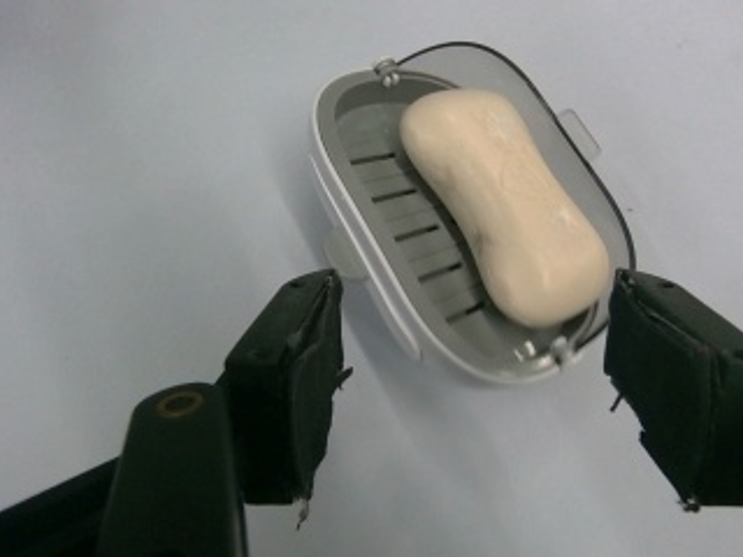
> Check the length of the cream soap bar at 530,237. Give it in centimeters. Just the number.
9.1
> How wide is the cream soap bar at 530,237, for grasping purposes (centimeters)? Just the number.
3.7
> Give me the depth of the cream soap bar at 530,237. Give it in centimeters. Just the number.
16.3
